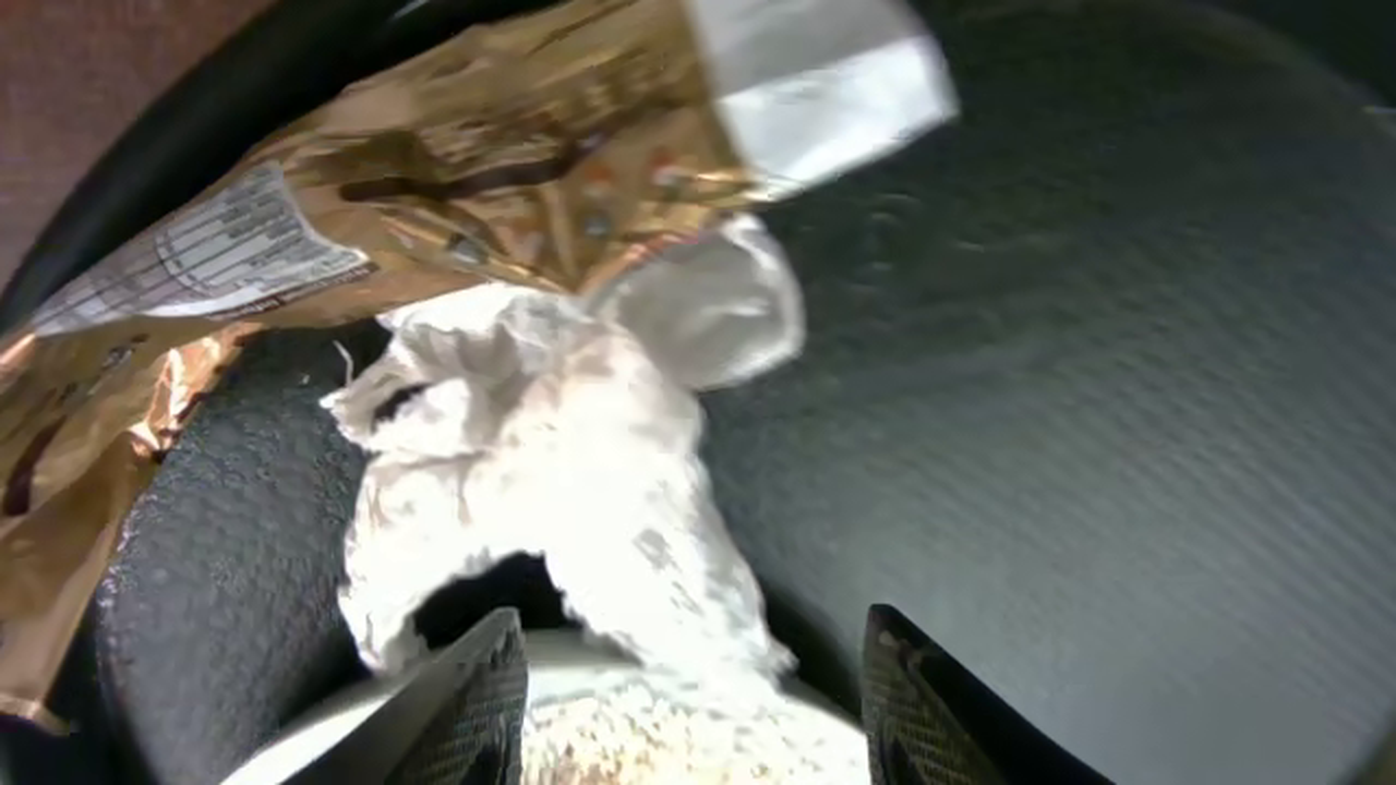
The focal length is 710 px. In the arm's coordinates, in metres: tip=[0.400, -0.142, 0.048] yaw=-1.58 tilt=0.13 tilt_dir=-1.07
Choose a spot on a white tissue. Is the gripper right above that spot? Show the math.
White tissue: pixel (535, 461)
Where the gripper would land: (677, 528)
Offset right in the picture ≈ -0.023 m
Offset up in the picture ≈ 0.013 m
Picture right, in the arm's axes = (cos(yaw), sin(yaw)) = (cos(-1.58), sin(-1.58)) = (-0.009, -1.000)
Picture up, in the arm's axes = (-sin(yaw), cos(yaw)) = (1.000, -0.009)
Move = offset right × picture right + offset up × picture up = -0.023 × (-0.009, -1.000) + 0.013 × (1.000, -0.009) = (0.013, 0.023) m
Goal = tip + move = (0.400, -0.142) + (0.013, 0.023) = (0.413, -0.119) m
Distance to move = √(0.013² + 0.023²) = 0.026 m
Lined up (within 0.02 m)? 0.026 ≥ 0.02, so no
